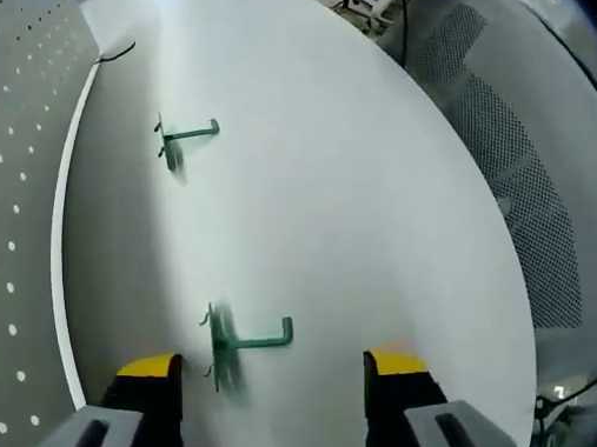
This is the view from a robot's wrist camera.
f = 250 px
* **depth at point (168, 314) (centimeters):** 11.7
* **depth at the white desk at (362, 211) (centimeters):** 15.2
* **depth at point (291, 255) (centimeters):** 13.7
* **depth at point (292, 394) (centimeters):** 10.9
